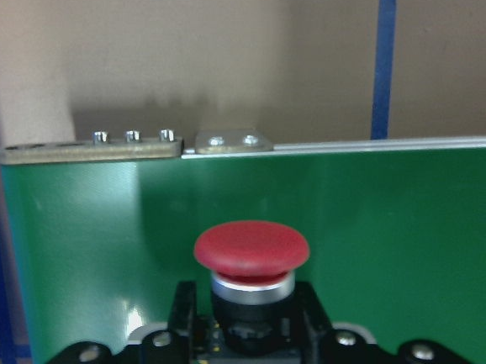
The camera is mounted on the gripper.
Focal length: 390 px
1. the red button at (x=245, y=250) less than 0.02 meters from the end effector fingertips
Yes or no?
no
